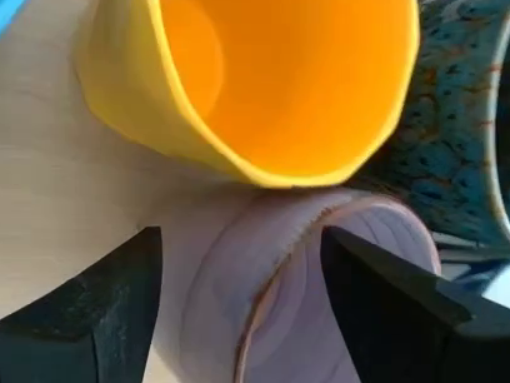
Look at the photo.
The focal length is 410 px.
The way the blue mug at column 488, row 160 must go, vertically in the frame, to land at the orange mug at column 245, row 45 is up.
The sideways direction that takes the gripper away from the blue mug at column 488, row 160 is left.
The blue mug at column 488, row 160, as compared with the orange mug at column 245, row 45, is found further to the right in the image.
